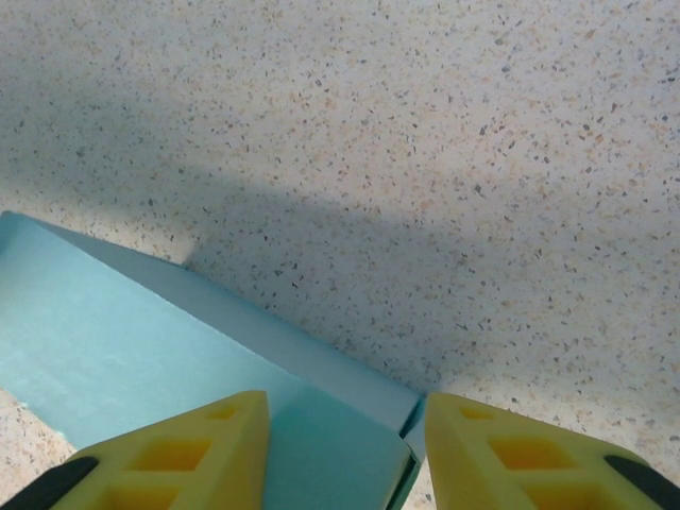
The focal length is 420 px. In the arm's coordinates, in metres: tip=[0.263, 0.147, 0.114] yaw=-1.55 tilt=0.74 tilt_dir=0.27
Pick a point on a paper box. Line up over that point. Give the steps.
Paper box: pixel (119, 340)
Where the gripper would land: (351, 411)
Error right in the picture ~ -0.066 m
Error up in the picture ~ 0.017 m
Picture right, in the arm's axes = (cos(yaw), sin(yaw)) = (cos(-1.55), sin(-1.55)) = (0.021, -1.000)
Picture up, in the arm's axes = (-sin(yaw), cos(yaw)) = (1.000, 0.021)
Move = error right * picture right + error up * picture up = -0.066 * (0.021, -1.000) + 0.017 * (1.000, 0.021) = (0.016, 0.066) m
Target = tip + move = (0.263, 0.147) + (0.016, 0.066) = (0.279, 0.213) m
Distance to move = sqrt(0.016**2 + 0.066**2) = 0.068 m
Lined up before moving (within 0.02 m)? 0.068 >= 0.02, so no
